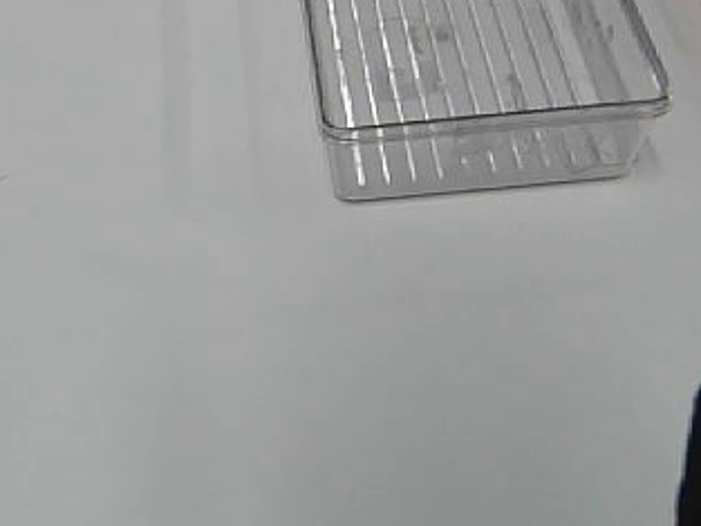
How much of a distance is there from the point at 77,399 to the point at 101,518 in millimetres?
47

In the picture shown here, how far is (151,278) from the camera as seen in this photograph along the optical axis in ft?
1.42

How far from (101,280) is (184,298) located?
0.04 meters

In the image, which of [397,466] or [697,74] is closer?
[397,466]

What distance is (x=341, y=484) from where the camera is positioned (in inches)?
15.15

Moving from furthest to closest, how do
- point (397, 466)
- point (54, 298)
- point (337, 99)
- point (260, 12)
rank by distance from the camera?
point (260, 12) → point (337, 99) → point (54, 298) → point (397, 466)

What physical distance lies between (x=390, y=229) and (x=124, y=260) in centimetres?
10.8

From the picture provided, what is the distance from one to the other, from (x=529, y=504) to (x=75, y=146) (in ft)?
0.78

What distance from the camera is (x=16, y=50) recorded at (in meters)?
0.51

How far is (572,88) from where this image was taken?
49.3 centimetres

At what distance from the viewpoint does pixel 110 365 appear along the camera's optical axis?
409mm

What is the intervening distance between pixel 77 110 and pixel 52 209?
0.185ft

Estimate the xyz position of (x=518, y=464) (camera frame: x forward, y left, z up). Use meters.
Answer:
(0.391, -0.056, -0.068)

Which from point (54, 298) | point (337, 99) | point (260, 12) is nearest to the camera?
point (54, 298)

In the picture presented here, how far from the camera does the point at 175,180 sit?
46.1cm

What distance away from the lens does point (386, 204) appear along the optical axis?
45.6 cm

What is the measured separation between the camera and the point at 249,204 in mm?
455

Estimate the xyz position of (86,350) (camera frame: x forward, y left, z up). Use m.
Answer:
(0.413, 0.100, -0.033)

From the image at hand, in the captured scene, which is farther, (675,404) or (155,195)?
(155,195)

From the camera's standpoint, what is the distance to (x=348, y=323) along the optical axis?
42.2 centimetres

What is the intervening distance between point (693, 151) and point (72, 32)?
0.28 meters

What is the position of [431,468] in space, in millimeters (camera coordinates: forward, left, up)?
(389, -27, -70)

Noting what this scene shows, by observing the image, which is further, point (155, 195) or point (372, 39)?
point (372, 39)
